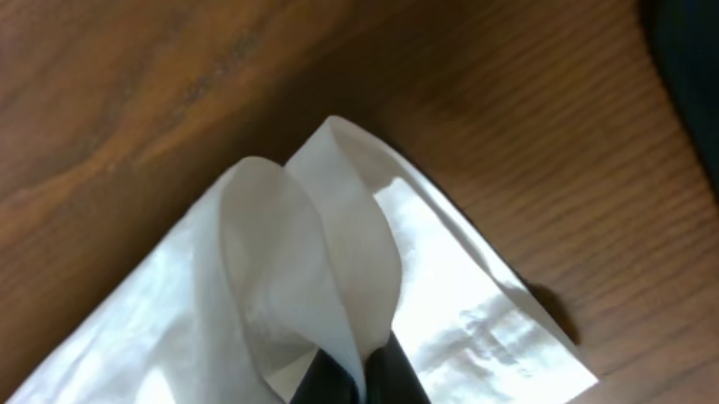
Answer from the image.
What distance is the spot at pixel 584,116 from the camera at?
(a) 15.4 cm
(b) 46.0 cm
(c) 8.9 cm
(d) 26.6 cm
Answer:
(a) 15.4 cm
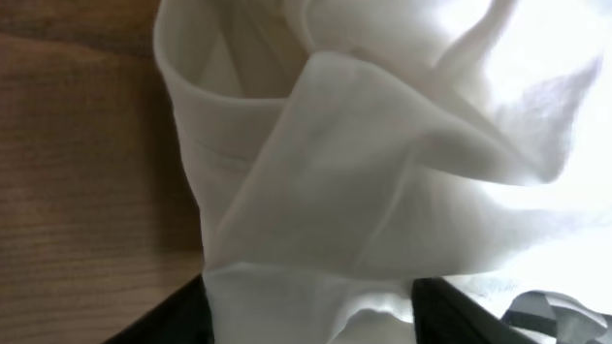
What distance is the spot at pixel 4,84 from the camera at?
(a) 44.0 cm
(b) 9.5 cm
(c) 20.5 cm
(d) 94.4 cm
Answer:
(b) 9.5 cm
